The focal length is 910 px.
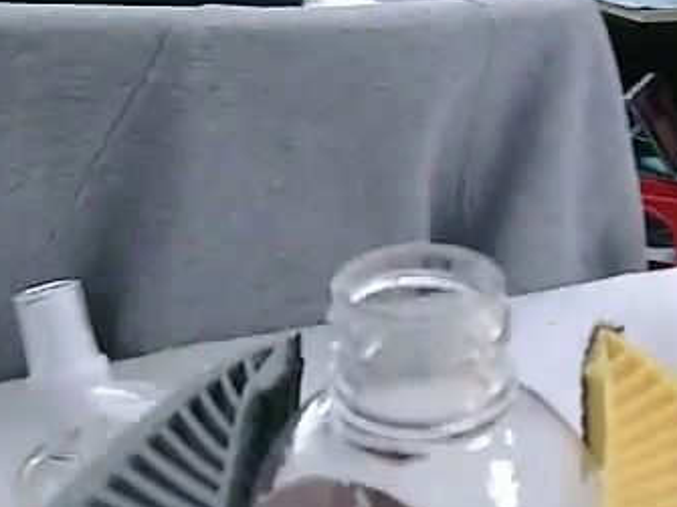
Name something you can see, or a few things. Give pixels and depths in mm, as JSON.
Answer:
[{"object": "grey cloth", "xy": [158, 144], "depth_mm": 485}]

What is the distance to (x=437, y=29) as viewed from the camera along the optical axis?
0.509 meters

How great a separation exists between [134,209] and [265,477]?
413 millimetres

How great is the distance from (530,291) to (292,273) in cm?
16.5

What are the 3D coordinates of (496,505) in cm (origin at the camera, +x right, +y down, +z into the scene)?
(1.7, 2.6, 9.7)

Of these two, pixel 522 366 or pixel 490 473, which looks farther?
pixel 522 366

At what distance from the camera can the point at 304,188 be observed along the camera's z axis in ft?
1.689

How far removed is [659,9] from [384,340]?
186.4 cm

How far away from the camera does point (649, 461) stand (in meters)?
0.094

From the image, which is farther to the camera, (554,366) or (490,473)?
(554,366)

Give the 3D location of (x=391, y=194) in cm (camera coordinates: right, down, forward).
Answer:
(3.1, -3.4, 53.3)

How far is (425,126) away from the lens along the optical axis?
0.530 m

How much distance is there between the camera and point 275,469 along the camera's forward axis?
4.07 inches

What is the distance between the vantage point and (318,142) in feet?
1.660

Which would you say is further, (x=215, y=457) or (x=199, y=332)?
(x=199, y=332)

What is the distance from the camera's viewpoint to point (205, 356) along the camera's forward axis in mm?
521

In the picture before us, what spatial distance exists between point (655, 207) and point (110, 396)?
1.480 m

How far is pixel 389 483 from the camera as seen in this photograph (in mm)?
98
